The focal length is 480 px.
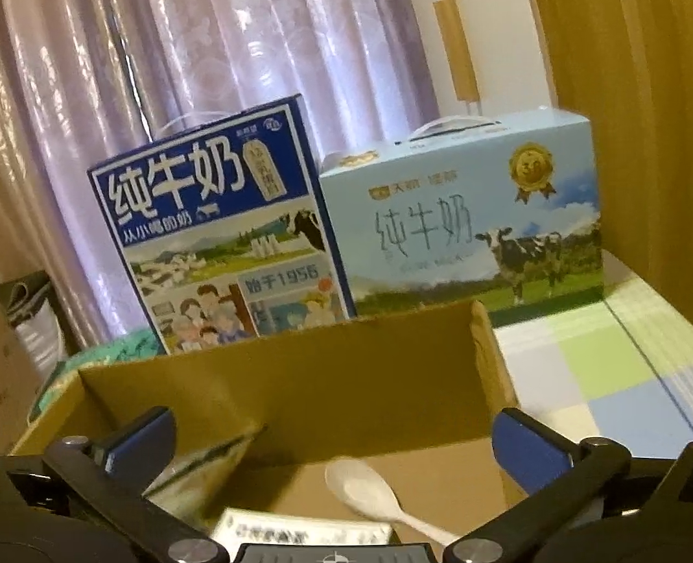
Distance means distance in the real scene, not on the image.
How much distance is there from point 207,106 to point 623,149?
3.729 feet

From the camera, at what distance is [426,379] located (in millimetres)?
339

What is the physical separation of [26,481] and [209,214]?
0.407 meters

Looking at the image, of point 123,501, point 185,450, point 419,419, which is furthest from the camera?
point 185,450

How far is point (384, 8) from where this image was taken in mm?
1183

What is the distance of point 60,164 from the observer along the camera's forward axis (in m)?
1.335

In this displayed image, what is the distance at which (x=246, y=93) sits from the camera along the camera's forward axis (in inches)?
52.34

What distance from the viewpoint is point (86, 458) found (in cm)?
7.7

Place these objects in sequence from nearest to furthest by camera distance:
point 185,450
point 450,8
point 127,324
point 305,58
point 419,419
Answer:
point 419,419 < point 185,450 < point 450,8 < point 305,58 < point 127,324

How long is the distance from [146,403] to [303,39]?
117.0cm

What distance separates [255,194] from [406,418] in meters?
0.246

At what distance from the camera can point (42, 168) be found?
133.0 centimetres

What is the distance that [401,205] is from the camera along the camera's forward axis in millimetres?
450

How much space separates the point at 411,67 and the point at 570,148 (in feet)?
3.130

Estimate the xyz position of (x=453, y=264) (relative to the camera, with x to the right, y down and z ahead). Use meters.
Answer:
(0.106, -0.017, 0.473)

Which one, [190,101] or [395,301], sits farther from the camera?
[190,101]

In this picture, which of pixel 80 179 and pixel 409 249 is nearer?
pixel 409 249

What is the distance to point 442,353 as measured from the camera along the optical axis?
0.327m

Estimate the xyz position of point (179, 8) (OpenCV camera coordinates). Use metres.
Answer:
(-0.479, -0.801, 1.196)

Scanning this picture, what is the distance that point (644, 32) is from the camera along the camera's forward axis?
0.492 m

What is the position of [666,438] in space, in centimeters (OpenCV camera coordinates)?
(24.5, 11.7, 29.8)

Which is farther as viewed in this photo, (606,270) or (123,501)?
(606,270)

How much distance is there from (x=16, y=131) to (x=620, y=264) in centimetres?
165.9
